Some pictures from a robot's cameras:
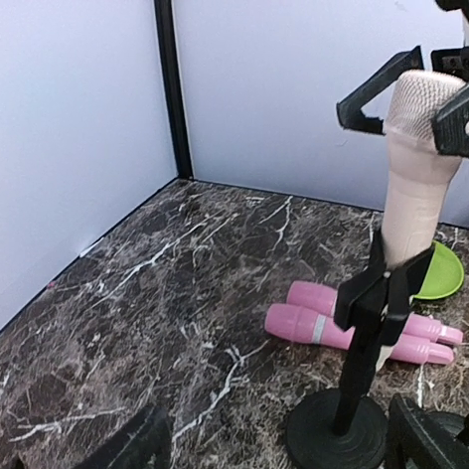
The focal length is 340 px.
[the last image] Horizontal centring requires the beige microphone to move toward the left.
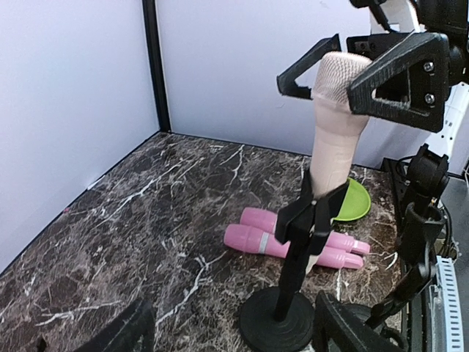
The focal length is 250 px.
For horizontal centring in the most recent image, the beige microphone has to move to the left.
